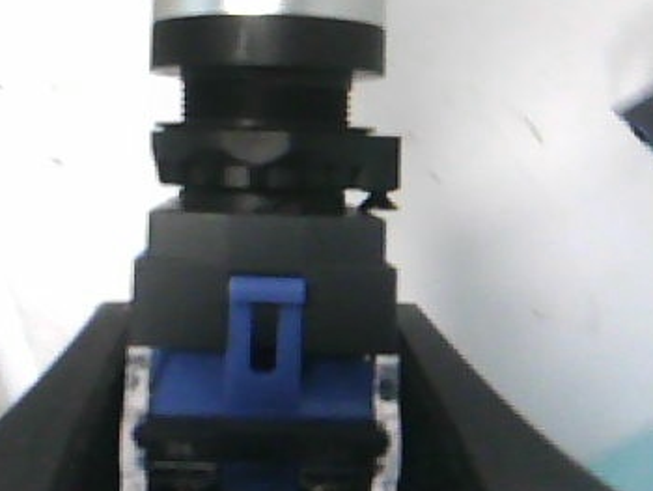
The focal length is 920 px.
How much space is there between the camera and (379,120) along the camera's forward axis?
380 millimetres

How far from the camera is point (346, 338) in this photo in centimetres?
10.2

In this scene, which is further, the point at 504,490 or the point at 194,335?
the point at 194,335

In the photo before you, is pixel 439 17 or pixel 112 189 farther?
pixel 439 17

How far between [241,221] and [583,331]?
30.6cm

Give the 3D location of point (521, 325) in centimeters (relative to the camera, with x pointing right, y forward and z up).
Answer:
(7.6, 37.7, -3.1)

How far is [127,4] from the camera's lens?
0.360 meters

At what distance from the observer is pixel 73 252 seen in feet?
1.091

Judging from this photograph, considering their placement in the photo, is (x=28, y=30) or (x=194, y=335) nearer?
(x=194, y=335)

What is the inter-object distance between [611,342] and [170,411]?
1.039 feet

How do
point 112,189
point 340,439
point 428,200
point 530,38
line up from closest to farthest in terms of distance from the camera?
point 340,439 < point 112,189 < point 428,200 < point 530,38

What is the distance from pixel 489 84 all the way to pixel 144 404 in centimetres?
33.0

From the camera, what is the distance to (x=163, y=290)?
10.0 cm

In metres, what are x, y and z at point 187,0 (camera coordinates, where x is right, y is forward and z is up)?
(-0.016, 0.106, 0.029)

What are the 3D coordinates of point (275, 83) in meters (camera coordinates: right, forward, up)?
(-0.006, 0.108, 0.019)

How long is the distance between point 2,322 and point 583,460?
8.73 inches

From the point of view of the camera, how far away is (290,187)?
107 millimetres

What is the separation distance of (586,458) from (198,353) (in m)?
0.297

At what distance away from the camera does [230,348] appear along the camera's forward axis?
0.098m

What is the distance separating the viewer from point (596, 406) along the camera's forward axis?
0.376 m

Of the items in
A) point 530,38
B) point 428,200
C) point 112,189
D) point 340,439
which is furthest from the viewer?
point 530,38

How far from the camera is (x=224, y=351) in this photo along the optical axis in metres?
0.100

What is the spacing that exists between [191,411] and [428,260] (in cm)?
28.0
